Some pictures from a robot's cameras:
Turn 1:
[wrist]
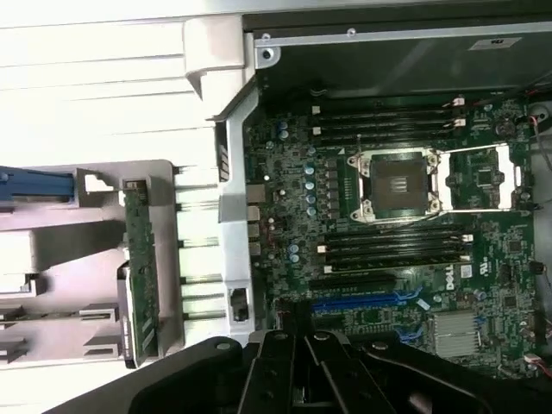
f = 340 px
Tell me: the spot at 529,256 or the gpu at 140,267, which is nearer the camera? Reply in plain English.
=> The gpu at 140,267 is closest.
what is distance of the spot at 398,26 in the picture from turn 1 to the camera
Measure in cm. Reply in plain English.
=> Estimated at 19.6 centimetres.
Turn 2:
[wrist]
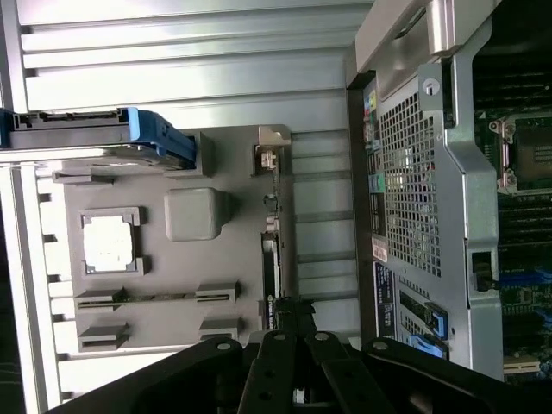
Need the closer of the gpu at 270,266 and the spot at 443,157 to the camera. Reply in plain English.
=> The spot at 443,157 is closer.
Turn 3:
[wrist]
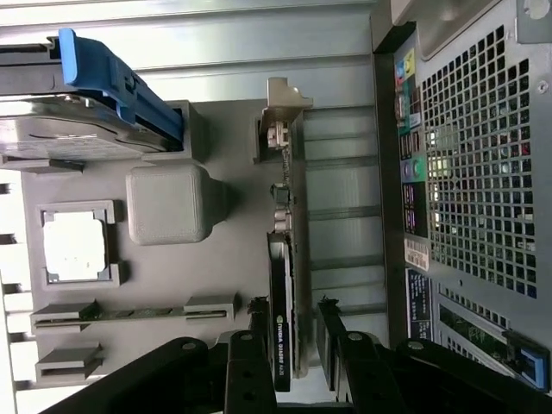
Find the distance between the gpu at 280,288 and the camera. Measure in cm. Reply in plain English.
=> I'd estimate 19.0 centimetres.
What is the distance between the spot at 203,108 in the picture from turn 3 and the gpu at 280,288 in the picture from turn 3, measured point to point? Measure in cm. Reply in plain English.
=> 15.0 centimetres or so.
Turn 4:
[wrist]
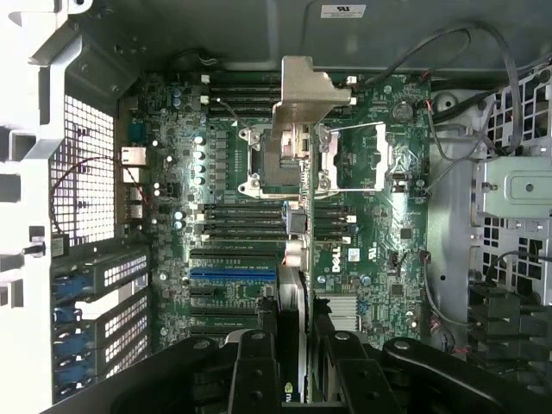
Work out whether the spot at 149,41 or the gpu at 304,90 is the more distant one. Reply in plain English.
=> The spot at 149,41 is further away.
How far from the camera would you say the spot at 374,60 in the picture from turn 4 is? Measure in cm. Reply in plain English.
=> The depth is 31.9 centimetres.
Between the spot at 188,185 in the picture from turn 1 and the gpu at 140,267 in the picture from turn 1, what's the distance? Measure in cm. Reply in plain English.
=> About 10.4 centimetres apart.
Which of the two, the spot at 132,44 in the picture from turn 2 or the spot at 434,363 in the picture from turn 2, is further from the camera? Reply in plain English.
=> The spot at 132,44 in the picture from turn 2 is deeper.
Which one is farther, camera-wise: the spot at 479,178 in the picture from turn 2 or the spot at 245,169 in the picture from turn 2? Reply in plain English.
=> The spot at 245,169 in the picture from turn 2 is the farther one.
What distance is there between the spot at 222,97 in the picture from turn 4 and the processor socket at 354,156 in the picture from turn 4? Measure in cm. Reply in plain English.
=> About 14.7 centimetres, straight-line.
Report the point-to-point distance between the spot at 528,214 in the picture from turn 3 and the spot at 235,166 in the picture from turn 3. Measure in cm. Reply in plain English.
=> Roughly 18.6 centimetres.
